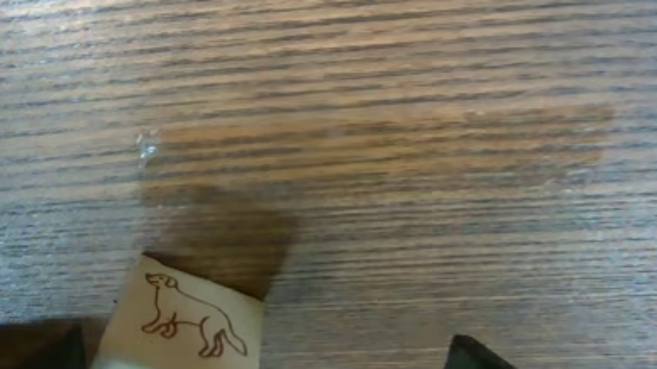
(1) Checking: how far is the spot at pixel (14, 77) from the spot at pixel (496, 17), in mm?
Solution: Roughly 91 mm.
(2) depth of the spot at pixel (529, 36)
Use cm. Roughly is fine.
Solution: Roughly 10 cm.
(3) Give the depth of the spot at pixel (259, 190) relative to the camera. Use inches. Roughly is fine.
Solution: Roughly 4 in.
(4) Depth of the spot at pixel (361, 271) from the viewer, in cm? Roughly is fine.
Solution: Roughly 12 cm.
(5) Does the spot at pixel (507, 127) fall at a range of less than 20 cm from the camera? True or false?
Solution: True.
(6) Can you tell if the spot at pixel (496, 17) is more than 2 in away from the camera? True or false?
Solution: True.
